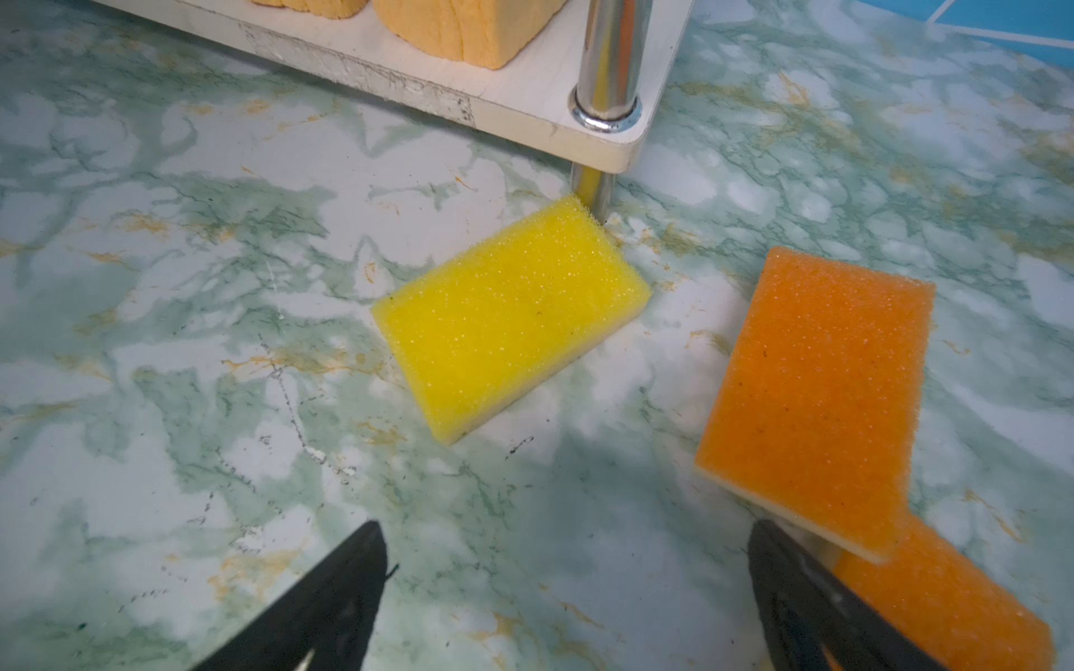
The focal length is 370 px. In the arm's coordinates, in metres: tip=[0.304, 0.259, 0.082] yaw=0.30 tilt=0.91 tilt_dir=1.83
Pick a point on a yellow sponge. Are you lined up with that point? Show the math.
Yellow sponge: at (505, 313)
Where the gripper would land, going straight down: (553, 528)
Offset right in the image ≈ -0.022 m
Offset up in the image ≈ 0.083 m
Image right, in the arm's axes = (cos(yaw), sin(yaw)) = (cos(0.30), sin(0.30)) = (0.955, 0.296)
Image up, in the arm's axes = (-sin(yaw), cos(yaw)) = (-0.296, 0.955)
Move = offset right × image right + offset up × image up = -0.022 × (0.955, 0.296) + 0.083 × (-0.296, 0.955) = (-0.046, 0.073) m
Goal = tip + move = (0.304, 0.259) + (-0.046, 0.073) = (0.258, 0.332) m
Length of the move = √((-0.046)² + 0.073²) = 0.086 m
Lined up (within 0.02 m)? 0.086 ≥ 0.02, so no
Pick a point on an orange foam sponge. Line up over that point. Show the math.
Orange foam sponge: at (807, 441)
Where the gripper would land, going straight down: (553, 528)
Offset right in the image ≈ 0.099 m
Offset up in the image ≈ 0.028 m
Image right, in the arm's axes = (cos(yaw), sin(yaw)) = (cos(0.30), sin(0.30)) = (0.955, 0.296)
Image up, in the arm's axes = (-sin(yaw), cos(yaw)) = (-0.296, 0.955)
Move = offset right × image right + offset up × image up = 0.099 × (0.955, 0.296) + 0.028 × (-0.296, 0.955) = (0.086, 0.056) m
Goal = tip + move = (0.304, 0.259) + (0.086, 0.056) = (0.390, 0.315) m
Length of the move = √(0.086² + 0.056²) = 0.103 m
Already lined up (within 0.02 m)? 0.103 ≥ 0.02, so no
